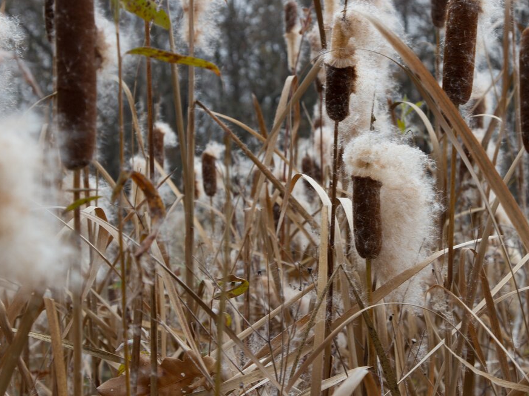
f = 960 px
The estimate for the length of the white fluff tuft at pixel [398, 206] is 19.2 cm.
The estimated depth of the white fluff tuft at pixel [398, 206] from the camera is 107.6 cm.
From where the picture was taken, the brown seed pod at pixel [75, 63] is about 74.4 cm away.
